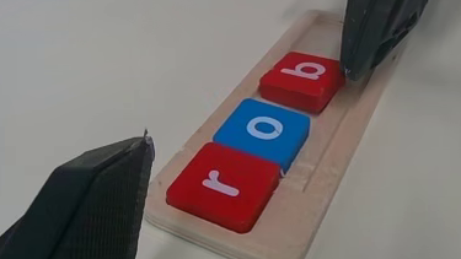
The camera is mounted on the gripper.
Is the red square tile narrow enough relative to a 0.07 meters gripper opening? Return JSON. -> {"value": true}
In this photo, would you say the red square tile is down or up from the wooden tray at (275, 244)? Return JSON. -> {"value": "up"}
